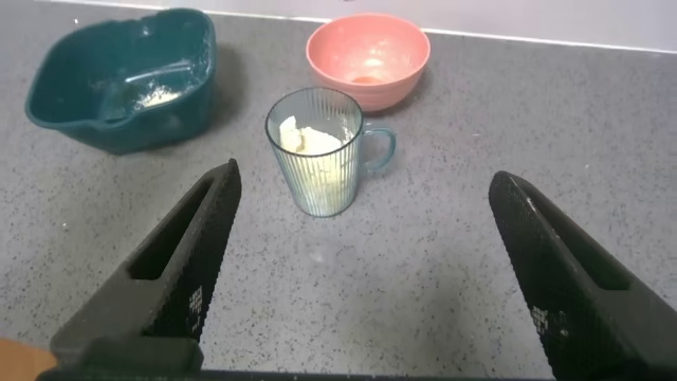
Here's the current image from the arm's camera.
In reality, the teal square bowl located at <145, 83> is 8.1 inches wide.
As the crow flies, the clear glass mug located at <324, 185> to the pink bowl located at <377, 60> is 9.8 inches.
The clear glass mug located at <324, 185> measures 4.2 inches across.
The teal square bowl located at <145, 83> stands 3.3 inches high.
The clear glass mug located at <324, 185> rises 4.1 inches from the countertop.
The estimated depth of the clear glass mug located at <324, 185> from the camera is 12.3 inches.
